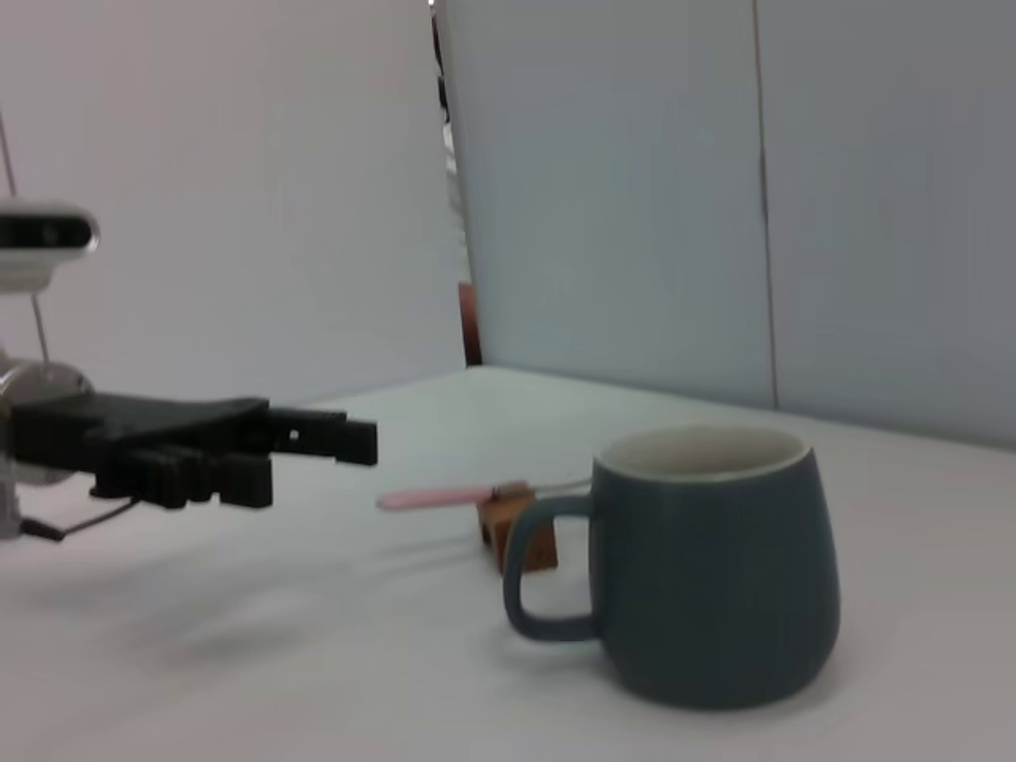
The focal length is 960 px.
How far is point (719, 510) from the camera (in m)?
0.320
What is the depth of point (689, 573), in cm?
32.6
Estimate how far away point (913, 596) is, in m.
0.414
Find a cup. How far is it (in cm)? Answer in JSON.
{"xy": [715, 580], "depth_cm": 32.4}
